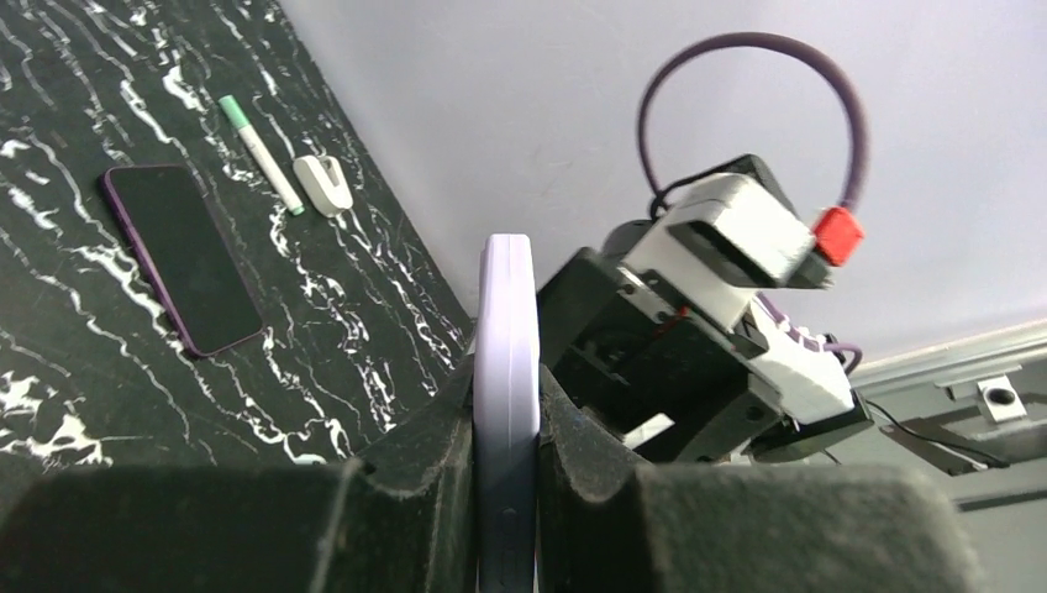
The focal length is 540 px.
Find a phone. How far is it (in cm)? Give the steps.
Pixel: (505, 332)
Opposite edges: (472, 413), (540, 413)
Apparent span = 540 - 472 = 68 px
Actual span: about 1.2 cm
Distance = focal length * actual span / apparent span = 540 * 1.2 / 68 = 9.5 cm
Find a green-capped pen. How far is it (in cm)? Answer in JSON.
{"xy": [259, 150], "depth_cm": 50.8}
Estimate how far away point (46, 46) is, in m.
0.365
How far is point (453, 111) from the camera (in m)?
0.707
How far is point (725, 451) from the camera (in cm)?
23.7
